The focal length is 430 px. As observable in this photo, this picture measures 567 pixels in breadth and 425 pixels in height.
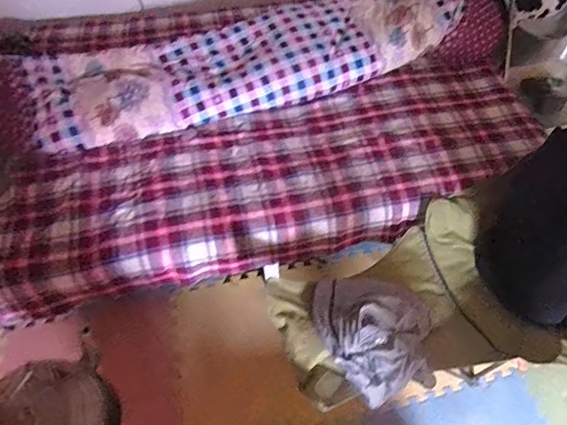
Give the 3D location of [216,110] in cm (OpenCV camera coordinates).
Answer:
(-20.9, -32.8, 138.2)

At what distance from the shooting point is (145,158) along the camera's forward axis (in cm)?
132.6

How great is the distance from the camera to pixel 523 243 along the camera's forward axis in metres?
1.15

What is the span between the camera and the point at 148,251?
1178 mm

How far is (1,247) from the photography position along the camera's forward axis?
112.9cm

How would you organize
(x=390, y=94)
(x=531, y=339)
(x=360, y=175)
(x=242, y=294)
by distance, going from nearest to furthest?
(x=531, y=339) < (x=360, y=175) < (x=390, y=94) < (x=242, y=294)

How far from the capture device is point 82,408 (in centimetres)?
76.1

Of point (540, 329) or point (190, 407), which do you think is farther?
point (190, 407)

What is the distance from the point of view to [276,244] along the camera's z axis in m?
1.24

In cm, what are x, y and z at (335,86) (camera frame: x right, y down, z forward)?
(17.9, -42.7, 143.0)

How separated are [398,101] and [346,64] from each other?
217 millimetres

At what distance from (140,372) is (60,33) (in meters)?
1.15

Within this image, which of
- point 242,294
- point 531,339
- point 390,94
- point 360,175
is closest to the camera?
point 531,339

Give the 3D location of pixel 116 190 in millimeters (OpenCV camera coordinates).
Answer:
(-468, -67, 1268)

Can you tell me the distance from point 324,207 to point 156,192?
48.6 cm

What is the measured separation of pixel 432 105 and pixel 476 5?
1.236 ft

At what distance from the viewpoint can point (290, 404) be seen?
1.29 metres

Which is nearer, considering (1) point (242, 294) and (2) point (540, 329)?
(2) point (540, 329)

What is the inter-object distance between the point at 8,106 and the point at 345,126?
0.97 metres

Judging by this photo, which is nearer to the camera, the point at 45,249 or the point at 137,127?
the point at 45,249

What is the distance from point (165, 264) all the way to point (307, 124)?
62.7cm

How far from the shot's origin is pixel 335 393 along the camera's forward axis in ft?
3.10

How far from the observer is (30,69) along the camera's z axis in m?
1.30
